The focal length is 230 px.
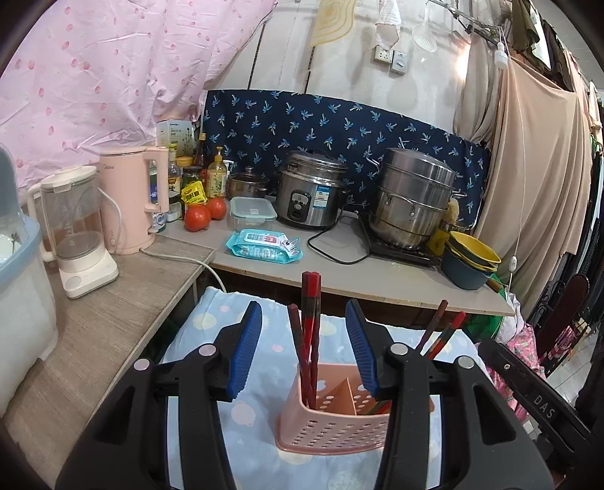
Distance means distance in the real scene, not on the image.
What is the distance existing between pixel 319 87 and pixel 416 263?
904 mm

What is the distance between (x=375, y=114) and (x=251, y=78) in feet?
2.07

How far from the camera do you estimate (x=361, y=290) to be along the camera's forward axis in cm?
57.0

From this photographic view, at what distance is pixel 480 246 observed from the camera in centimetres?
73.6

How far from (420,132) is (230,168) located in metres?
0.90

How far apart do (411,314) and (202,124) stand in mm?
1226

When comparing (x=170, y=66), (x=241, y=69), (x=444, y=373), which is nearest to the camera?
(x=444, y=373)

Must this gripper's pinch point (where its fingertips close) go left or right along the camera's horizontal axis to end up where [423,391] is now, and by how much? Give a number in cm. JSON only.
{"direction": "right", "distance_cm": 3.7}

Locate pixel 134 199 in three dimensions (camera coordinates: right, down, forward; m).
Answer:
(-0.375, -0.101, 0.410)

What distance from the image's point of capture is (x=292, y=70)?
0.90 metres

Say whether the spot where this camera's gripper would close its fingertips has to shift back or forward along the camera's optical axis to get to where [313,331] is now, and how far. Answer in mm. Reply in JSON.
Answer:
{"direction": "forward", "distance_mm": 70}

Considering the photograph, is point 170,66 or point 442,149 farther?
point 442,149

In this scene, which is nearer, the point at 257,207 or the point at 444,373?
the point at 444,373

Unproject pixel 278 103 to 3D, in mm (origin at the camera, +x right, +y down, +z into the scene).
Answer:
(-108, -623, 889)

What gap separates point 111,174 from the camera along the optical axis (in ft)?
1.15

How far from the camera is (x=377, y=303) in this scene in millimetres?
623

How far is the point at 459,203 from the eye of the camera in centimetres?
91.5

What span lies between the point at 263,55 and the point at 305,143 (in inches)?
21.51

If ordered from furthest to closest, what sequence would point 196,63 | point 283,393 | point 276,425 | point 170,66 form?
point 196,63 → point 170,66 → point 283,393 → point 276,425

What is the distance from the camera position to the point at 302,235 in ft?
2.60

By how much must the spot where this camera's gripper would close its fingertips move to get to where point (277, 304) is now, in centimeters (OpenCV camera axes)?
(-5.5, 9.6, 36.1)

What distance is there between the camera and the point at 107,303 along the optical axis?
30.0 cm

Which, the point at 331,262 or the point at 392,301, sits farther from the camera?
the point at 331,262

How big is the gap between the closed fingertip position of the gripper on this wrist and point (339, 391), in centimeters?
17.5

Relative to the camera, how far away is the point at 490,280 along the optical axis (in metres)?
0.73

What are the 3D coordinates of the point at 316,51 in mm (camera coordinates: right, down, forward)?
(69, -946, 845)

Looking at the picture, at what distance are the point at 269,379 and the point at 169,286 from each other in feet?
0.85
